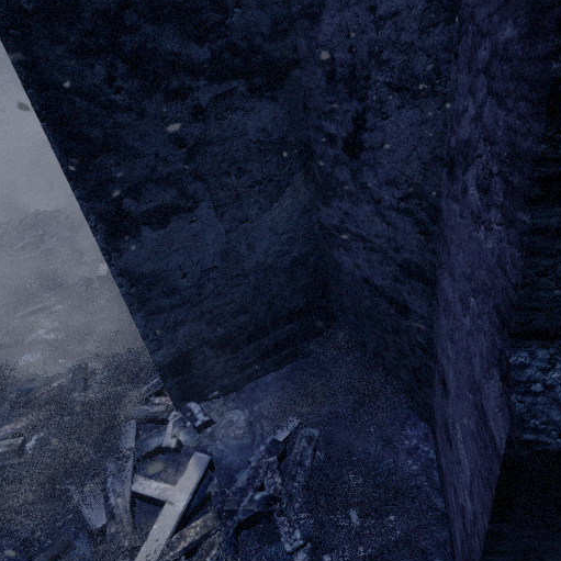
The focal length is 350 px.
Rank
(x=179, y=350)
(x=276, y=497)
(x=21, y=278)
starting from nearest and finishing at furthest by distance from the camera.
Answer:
1. (x=276, y=497)
2. (x=179, y=350)
3. (x=21, y=278)

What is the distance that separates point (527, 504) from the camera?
1.56 metres

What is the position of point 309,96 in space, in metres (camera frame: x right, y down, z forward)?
(0.31, -1.91, 3.74)

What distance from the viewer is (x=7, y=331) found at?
6.61m

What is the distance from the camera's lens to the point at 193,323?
4.15 m

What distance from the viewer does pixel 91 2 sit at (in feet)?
9.43

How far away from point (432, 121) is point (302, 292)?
8.80 ft

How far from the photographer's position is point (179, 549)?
2969 millimetres

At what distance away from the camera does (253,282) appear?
4314mm

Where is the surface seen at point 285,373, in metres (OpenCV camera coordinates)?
(0.09, 1.33, 4.89)

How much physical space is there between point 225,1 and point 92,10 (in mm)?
1100

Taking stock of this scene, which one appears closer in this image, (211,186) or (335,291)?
(211,186)

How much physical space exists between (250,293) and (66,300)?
518 cm

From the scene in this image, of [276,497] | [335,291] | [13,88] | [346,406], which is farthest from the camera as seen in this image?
[13,88]

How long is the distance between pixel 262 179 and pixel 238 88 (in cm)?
89

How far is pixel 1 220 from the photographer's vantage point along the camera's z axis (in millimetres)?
16037

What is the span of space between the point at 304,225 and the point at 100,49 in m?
2.52

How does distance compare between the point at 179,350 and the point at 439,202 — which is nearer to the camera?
the point at 439,202

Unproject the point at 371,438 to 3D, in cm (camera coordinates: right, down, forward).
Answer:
(100, 174, 373)

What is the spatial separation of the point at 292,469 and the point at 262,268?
2233 mm

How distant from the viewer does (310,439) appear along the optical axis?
3653 millimetres

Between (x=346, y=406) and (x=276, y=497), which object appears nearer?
(x=276, y=497)

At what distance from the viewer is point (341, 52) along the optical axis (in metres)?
3.07
